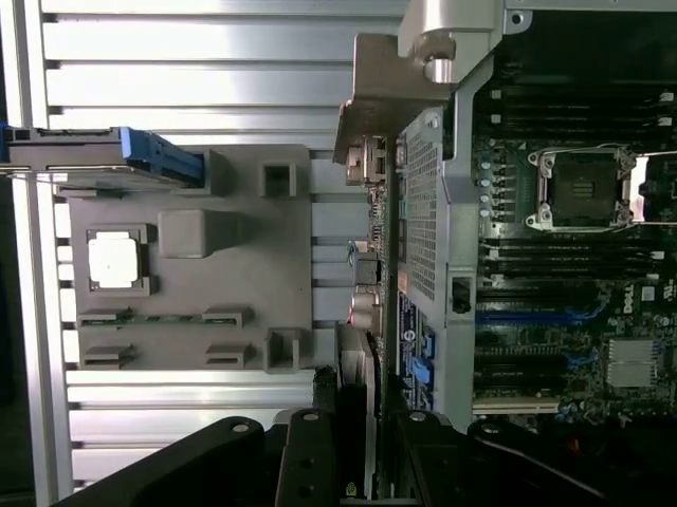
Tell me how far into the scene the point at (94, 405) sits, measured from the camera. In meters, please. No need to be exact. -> roughly 0.40 meters
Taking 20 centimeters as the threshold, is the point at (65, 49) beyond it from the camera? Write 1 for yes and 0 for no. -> 1
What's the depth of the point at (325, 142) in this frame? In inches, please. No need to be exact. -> roughly 15 inches
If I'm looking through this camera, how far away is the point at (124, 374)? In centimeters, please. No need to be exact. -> roughly 40 centimeters
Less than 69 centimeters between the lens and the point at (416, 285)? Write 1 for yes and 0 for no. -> 1
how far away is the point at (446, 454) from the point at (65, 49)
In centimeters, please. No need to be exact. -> roughly 45 centimeters
